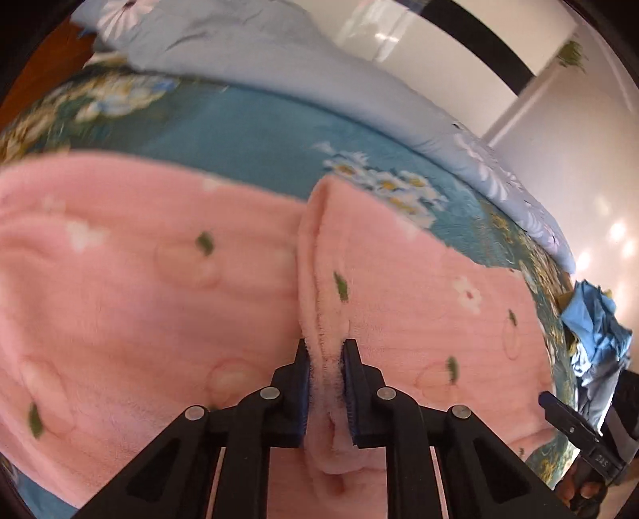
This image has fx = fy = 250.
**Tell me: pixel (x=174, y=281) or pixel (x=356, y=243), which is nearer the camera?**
pixel (x=174, y=281)

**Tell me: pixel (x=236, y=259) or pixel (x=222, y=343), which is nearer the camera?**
pixel (x=222, y=343)

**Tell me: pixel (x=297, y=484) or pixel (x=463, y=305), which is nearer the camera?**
pixel (x=297, y=484)

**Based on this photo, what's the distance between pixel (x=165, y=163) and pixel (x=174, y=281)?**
about 0.149 metres

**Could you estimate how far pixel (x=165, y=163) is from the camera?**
about 0.195 metres

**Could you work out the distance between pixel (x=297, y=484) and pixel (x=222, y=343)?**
about 0.083 metres

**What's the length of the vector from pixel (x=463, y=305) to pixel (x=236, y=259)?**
about 0.179 metres

